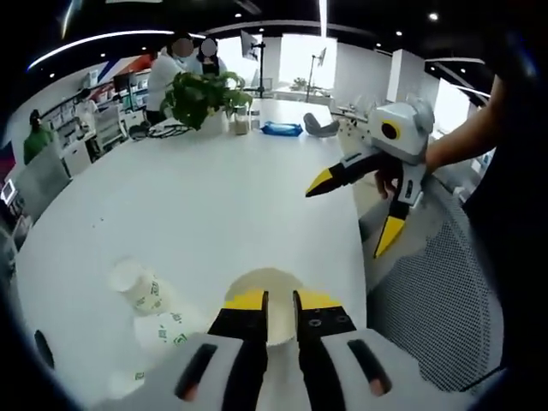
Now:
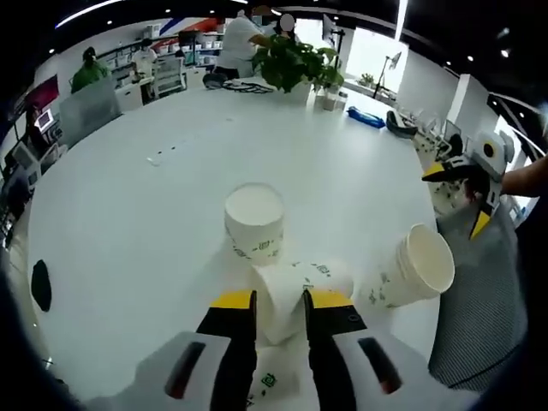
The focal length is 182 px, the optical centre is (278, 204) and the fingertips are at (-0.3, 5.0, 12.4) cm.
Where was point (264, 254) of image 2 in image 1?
[147, 307]
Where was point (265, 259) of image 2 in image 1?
[149, 310]
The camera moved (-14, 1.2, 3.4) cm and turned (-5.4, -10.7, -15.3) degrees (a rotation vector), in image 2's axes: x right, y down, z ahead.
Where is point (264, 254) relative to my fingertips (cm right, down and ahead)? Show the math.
In image 1: (147, 307)
Lens distortion: too large to triangulate
Estimated depth ≈ 16.8 cm
Right of the camera ≈ -1.4 cm
Down from the camera ≈ 4.8 cm
Offset = (right, down, depth) − fingertips = (-1.4, 4.8, 16.8) − (-0.3, 5.0, 12.4) = (-1.1, -0.2, 4.4) cm
Between the fingers? no
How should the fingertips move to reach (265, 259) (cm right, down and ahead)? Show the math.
In image 1: (149, 310)
Lens distortion: too large to triangulate
Estimated depth ≈ 17.5 cm
Right of the camera ≈ -1.4 cm
Down from the camera ≈ 5.5 cm
Offset = (right, down, depth) − fingertips = (-1.4, 5.5, 17.5) − (-0.3, 5.0, 12.4) = (-1.1, 0.5, 5.1) cm
Between the fingers? no
